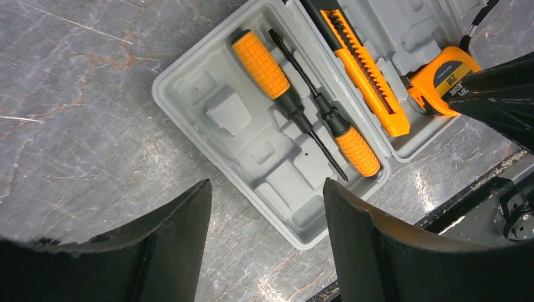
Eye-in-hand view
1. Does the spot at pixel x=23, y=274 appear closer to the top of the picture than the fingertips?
no
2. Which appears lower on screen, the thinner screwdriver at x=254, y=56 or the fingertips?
the fingertips
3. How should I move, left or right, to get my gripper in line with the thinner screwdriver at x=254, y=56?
left
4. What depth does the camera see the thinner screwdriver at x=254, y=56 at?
about 207 mm
